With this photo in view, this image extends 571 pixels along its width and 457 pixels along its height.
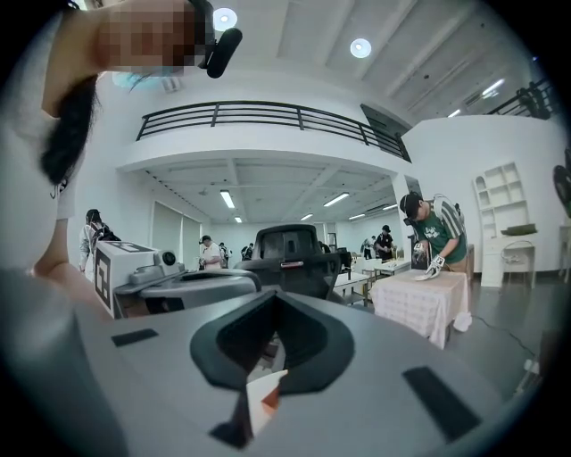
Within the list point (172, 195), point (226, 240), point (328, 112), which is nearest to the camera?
point (328, 112)

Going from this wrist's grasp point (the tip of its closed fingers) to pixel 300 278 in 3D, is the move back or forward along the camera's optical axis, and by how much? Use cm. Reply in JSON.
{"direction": "forward", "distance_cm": 46.8}

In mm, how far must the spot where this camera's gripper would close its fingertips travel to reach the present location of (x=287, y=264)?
439

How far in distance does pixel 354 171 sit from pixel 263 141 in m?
2.15

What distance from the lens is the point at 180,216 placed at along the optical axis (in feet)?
12.30

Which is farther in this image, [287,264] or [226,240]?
[226,240]

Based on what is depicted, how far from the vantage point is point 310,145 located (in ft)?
6.08

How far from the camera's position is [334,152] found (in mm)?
1921

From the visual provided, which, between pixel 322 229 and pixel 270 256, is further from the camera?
pixel 322 229

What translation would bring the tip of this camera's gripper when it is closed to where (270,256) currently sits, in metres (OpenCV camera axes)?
(-0.040, 0.077, 0.494)

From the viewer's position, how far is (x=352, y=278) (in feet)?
5.77

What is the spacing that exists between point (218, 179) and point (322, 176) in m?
2.31

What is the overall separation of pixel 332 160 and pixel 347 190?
192.3cm

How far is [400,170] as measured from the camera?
223.3 centimetres

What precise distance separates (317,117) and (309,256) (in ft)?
9.45

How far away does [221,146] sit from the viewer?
161.2 cm

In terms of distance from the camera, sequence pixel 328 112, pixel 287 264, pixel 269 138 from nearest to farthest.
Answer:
pixel 287 264, pixel 269 138, pixel 328 112

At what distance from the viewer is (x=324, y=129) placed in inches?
85.92

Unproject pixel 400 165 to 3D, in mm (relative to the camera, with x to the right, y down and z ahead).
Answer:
(2653, -1393, 2263)

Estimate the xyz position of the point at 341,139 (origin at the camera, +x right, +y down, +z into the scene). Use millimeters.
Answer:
(1050, -1545, 1993)

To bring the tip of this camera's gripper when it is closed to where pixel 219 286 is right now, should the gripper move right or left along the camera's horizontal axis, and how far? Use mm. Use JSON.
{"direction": "left", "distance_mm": 39}

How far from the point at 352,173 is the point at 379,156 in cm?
72.1

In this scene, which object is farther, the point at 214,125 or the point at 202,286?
the point at 214,125

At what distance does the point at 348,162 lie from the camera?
2.03m

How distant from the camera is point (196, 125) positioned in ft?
5.66

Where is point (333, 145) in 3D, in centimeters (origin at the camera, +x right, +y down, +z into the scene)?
(86.0, -137.2, 193.9)

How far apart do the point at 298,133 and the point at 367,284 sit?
2522 millimetres
